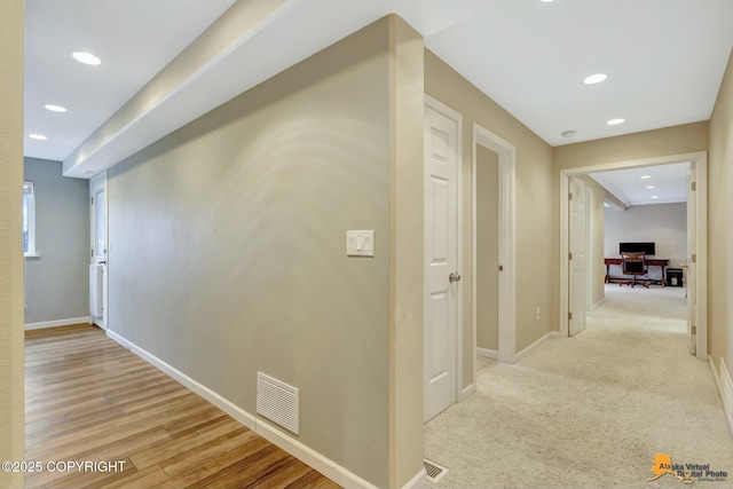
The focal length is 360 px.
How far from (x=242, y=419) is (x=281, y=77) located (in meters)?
2.21

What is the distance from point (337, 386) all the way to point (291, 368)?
1.22 ft

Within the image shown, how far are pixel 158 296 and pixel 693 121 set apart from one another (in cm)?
555

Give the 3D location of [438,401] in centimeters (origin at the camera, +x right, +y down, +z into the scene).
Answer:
(49, 108, 249)

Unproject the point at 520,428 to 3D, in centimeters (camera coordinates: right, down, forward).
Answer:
(97, 117, 230)

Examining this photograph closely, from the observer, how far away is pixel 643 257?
418 inches

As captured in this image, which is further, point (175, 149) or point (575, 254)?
point (575, 254)

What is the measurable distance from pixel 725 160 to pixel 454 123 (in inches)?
77.6

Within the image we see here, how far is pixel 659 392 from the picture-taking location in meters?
2.87

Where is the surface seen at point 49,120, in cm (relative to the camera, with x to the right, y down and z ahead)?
(-315, -123, 362)

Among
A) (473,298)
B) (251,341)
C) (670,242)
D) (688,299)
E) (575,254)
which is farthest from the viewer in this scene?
(670,242)

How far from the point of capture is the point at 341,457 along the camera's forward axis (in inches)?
71.8

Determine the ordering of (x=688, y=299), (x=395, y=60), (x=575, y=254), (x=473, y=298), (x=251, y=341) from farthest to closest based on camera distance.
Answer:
(x=575, y=254) → (x=688, y=299) → (x=473, y=298) → (x=251, y=341) → (x=395, y=60)

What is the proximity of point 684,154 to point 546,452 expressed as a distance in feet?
11.5

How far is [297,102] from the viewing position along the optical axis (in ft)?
6.82

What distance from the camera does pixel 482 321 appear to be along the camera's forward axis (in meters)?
3.71

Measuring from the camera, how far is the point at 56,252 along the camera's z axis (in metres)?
5.34

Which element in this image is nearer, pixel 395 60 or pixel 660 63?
pixel 395 60

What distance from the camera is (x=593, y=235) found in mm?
6805

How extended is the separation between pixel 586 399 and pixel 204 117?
3666mm

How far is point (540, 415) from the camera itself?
248 cm

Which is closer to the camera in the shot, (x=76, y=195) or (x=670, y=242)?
(x=76, y=195)

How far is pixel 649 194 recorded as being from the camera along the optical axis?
363 inches
